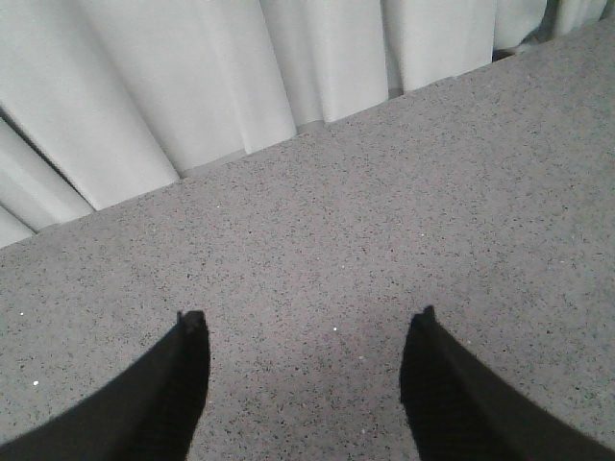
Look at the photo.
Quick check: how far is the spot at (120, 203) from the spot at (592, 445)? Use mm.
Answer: 572 mm
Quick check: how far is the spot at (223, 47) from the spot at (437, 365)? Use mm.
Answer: 407 mm
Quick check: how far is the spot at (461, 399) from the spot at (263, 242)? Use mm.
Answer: 448 mm
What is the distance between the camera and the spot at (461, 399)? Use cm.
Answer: 8.0 cm
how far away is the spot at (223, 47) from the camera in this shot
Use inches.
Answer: 17.3 in
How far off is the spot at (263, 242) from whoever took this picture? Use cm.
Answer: 52.2 cm
